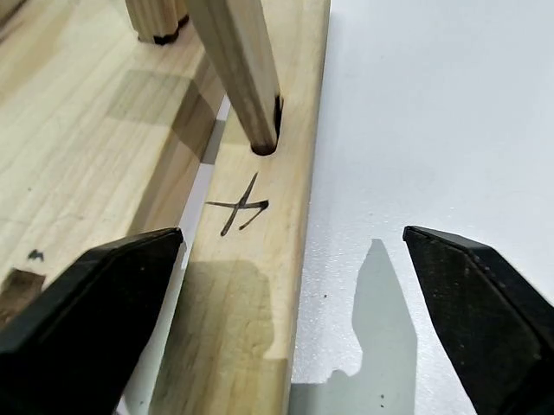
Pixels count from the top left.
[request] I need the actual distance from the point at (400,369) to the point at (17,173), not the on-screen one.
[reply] The distance is about 175 millimetres.
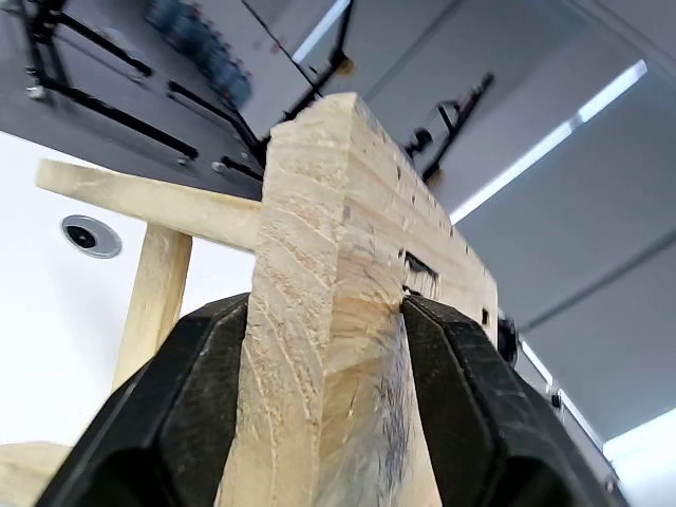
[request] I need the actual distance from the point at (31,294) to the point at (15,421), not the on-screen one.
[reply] The distance is about 104 millimetres.
